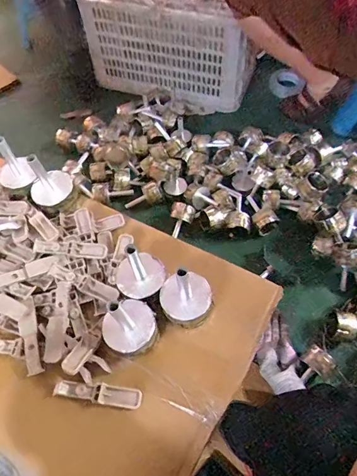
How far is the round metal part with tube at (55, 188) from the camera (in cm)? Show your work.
Edges: (28, 156), (73, 207)
Physical size ≈ 9.8 cm
Size in pixels = √((73 − 28)² + (207 − 156)²) = 68 px
Focal length ≈ 360 px
Depth = focal length × physical size ÷ size in pixels = 360 × 9.8 ÷ 68 = 51.9 cm
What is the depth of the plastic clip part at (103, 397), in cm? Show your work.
Edges: (55, 385), (141, 401)
Physical size ≈ 10.0 cm
Size in pixels = √((141 − 55)² + (401 − 385)²) = 87 px
Depth = focal length × physical size ÷ size in pixels = 360 × 10.0 ÷ 87 = 41.4 cm
